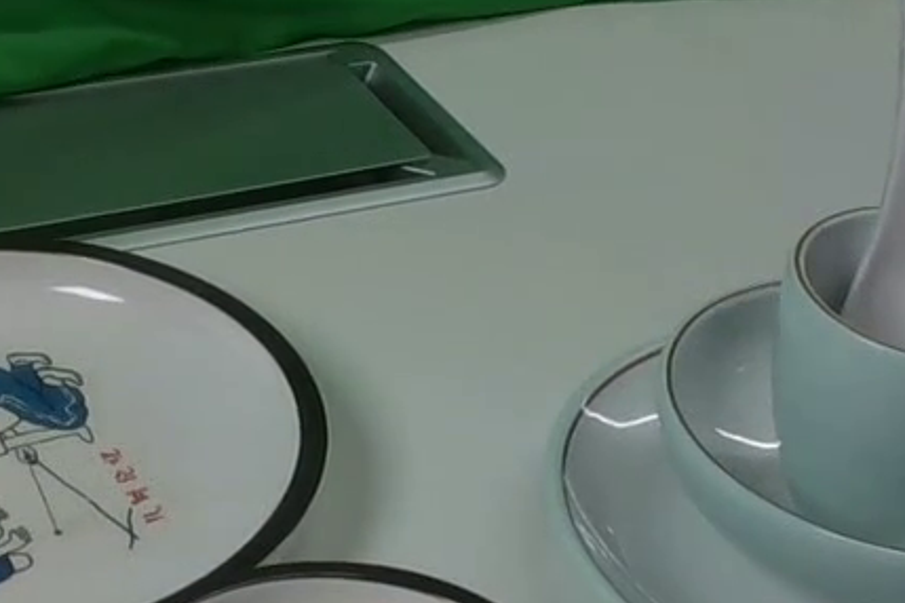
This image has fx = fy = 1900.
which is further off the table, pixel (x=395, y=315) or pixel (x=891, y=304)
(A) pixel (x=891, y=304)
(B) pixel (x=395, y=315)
A
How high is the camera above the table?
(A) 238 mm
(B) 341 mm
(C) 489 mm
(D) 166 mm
B
